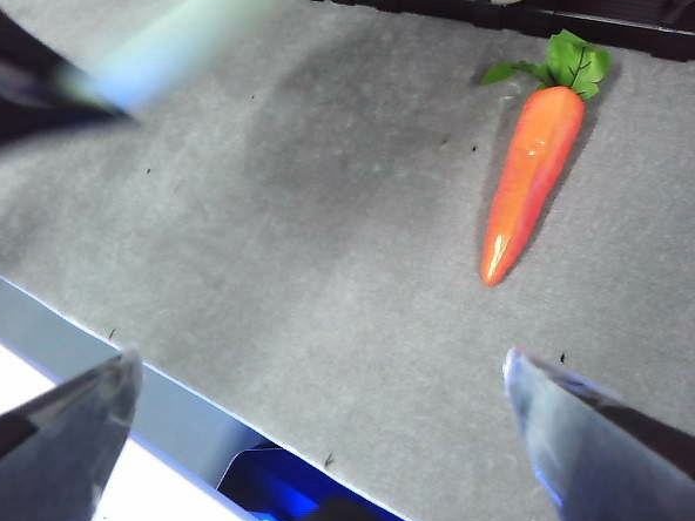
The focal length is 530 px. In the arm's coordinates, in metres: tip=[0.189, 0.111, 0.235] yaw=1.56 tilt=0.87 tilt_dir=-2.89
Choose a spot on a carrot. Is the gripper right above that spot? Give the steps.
Carrot: pixel (550, 121)
Going straight down, the gripper lands at: (433, 459)
Gap right in the picture ≈ 0.098 m
Gap up in the picture ≈ 0.202 m
Picture right, in the arm's axes = (cos(yaw), sin(yaw)) = (cos(1.56), sin(1.56)) = (0.011, 1.000)
Picture up, in the arm's axes = (-sin(yaw), cos(yaw)) = (-1.000, 0.011)
Move = gap right · picture right + gap up · picture up = 0.098 · (0.011, 1.000) + 0.202 · (-1.000, 0.011) = (-0.201, 0.100) m
Goal = tip + move = (0.189, 0.111) + (-0.201, 0.100) = (-0.012, 0.211) m
Distance to move = √((-0.201)² + 0.100²) = 0.225 m
Lined up (within 0.02 m)? 0.225 ≥ 0.02, so no
